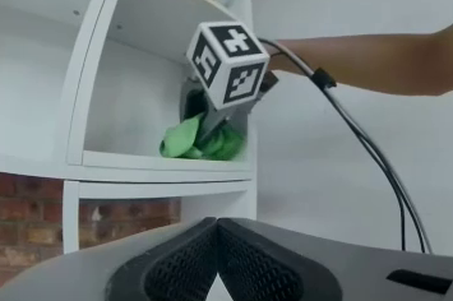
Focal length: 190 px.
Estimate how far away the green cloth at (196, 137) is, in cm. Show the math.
Physical span ~ 14.0 cm
Edge pixels: (164, 135), (244, 140)
Span in pixels = sqrt((244 - 164)**2 + (140 - 135)**2) = 80 px
Distance = focal length * physical span / span in pixels = 190 * 14.0 / 80 = 33.2 cm
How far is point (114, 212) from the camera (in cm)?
43.9
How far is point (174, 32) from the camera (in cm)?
41.9
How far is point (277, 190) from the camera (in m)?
0.649
